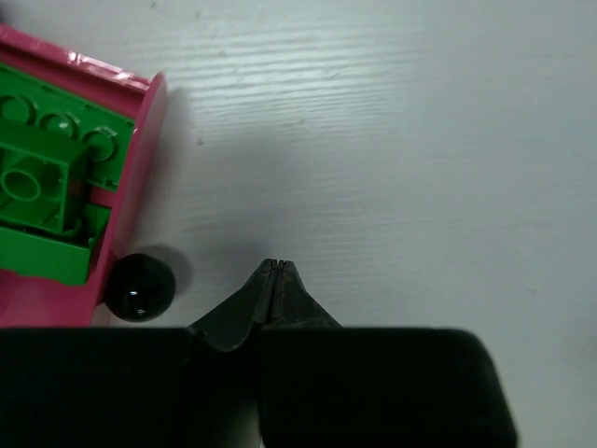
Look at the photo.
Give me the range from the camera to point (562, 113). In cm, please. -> 18.9 cm
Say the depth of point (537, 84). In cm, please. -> 18.4 cm
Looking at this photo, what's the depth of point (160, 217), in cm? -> 18.1 cm
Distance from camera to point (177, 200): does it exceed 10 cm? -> yes
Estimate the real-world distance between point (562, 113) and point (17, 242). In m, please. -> 0.257 m
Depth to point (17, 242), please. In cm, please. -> 13.3 cm
